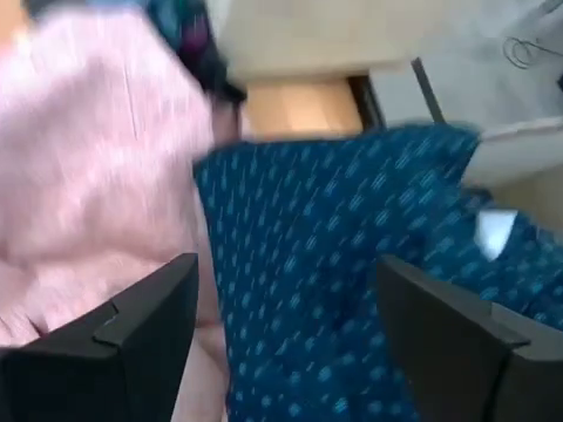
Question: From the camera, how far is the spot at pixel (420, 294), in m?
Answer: 0.085 metres

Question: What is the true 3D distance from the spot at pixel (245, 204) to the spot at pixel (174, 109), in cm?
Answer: 10.2 centimetres

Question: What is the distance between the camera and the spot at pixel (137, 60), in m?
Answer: 0.275 metres

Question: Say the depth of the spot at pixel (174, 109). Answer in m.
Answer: 0.280 metres

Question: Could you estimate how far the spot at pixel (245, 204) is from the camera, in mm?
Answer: 238 millimetres

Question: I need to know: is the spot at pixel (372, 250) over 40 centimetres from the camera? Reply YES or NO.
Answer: NO

